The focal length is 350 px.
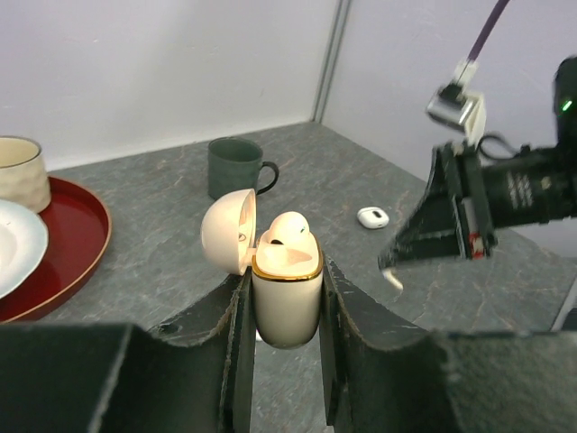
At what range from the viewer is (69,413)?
29 mm

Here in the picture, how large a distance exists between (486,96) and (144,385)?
0.841 m

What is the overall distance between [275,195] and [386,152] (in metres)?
0.402

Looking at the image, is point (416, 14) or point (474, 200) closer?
point (474, 200)

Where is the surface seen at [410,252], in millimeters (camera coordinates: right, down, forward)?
(107, 31, 322)

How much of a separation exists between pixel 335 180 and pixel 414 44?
0.368m

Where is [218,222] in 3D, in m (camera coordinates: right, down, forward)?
(-0.022, 0.001, 0.102)

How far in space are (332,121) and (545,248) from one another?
61.1 cm

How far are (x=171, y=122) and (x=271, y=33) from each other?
30.4 cm

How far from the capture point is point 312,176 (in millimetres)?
747

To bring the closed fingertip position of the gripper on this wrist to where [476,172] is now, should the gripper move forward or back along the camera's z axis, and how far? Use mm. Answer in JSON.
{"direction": "forward", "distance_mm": 131}

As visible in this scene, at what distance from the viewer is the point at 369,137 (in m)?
0.948

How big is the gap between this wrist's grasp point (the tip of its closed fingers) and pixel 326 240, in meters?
0.434

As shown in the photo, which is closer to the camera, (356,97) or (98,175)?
(98,175)

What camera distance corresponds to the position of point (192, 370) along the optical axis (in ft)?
0.157

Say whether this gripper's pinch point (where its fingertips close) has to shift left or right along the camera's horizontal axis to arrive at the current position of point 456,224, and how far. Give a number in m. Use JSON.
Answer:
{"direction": "right", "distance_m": 0.136}

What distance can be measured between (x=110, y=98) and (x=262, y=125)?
0.388m

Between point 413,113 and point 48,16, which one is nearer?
point 48,16

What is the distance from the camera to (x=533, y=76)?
65.6 cm

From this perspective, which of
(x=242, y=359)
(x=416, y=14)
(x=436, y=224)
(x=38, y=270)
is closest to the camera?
(x=242, y=359)

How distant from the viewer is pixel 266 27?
2.548 feet

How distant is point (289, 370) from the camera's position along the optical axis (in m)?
0.384

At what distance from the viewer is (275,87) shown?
88.6 centimetres

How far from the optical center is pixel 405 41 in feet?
2.643

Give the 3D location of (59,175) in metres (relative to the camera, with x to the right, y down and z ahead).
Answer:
(-0.390, -0.071, 0.583)

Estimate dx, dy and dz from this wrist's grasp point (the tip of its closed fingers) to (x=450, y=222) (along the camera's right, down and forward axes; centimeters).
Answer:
(13.6, -1.5, 15.3)

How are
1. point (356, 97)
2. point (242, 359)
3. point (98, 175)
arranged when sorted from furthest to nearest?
point (356, 97) → point (98, 175) → point (242, 359)
